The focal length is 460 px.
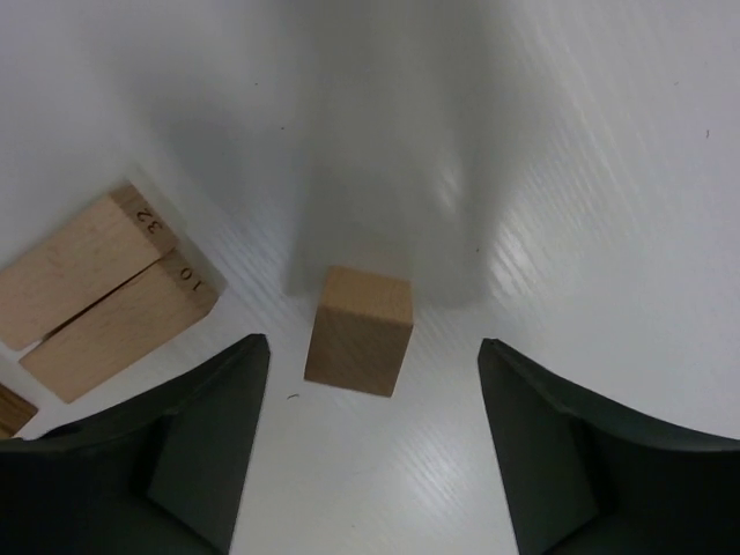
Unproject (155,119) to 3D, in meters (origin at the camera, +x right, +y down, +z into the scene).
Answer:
(-0.070, -0.051, 0.141)

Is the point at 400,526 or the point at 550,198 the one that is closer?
the point at 550,198

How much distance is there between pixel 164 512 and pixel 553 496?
7.2cm

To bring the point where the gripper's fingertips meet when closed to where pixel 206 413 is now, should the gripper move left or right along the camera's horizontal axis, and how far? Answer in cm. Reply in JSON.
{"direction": "left", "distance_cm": 3.4}

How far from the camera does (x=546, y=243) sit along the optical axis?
15.6 centimetres

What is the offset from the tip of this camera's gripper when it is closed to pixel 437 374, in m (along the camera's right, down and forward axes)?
(0.026, 0.015, 0.032)

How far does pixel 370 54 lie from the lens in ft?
0.434

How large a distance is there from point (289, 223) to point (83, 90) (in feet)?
0.242

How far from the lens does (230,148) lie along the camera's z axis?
0.475 ft

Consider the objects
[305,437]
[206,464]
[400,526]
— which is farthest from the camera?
[400,526]

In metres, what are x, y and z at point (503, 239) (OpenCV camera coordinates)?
(0.043, -0.015, 0.156)

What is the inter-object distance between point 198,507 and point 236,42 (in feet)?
0.402

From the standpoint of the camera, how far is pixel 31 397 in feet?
0.628

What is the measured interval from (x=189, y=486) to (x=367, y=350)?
0.066m

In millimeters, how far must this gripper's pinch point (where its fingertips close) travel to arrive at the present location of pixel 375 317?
16

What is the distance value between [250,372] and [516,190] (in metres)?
0.101

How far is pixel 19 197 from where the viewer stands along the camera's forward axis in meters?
0.153

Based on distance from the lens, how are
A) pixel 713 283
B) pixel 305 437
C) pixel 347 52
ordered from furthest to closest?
pixel 305 437, pixel 713 283, pixel 347 52

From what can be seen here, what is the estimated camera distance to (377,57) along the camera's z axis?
0.132m

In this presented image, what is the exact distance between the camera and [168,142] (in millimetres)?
144

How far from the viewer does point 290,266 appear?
162mm

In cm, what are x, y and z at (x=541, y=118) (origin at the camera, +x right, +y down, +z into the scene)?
(5.0, -5.1, 13.9)

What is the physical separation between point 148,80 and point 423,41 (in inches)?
3.28

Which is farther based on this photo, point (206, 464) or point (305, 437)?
point (305, 437)

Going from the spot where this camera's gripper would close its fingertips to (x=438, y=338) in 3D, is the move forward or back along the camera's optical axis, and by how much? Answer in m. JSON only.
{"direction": "forward", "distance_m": 0.025}

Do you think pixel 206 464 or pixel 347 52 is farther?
pixel 347 52

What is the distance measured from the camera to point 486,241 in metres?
0.157
